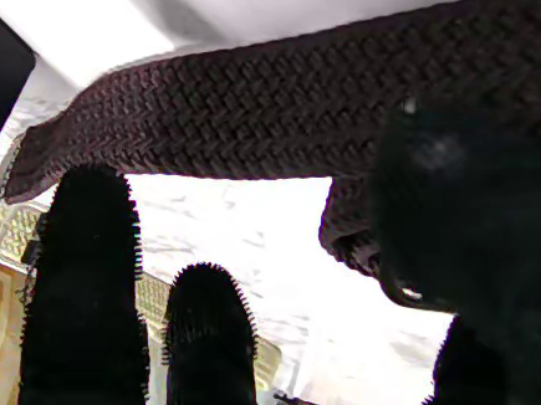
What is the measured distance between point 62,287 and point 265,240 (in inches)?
8.64

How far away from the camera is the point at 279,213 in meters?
0.279

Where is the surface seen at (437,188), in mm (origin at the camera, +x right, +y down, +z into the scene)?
(19, -2, 83)

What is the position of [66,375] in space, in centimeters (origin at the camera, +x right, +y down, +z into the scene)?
(-2.9, 2.4, 9.5)

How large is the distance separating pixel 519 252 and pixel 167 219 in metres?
0.285

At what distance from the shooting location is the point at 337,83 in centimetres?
12.7

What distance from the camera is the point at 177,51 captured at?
6.72 inches

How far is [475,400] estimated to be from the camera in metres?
0.122

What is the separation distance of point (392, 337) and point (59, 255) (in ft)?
1.158

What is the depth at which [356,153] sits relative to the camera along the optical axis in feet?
0.398

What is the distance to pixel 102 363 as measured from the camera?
98 millimetres

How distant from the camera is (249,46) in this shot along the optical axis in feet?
0.493

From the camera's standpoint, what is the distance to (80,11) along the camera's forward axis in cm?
17.2

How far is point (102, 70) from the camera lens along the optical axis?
0.656 feet

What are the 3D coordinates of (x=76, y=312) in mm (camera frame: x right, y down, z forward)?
(-29, 16, 101)
